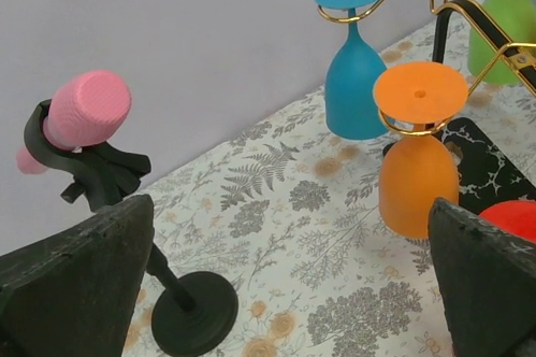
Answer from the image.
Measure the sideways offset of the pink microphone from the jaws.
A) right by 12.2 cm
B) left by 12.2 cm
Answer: B)
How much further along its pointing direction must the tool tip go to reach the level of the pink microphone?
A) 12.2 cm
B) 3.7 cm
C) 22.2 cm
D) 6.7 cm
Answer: A)
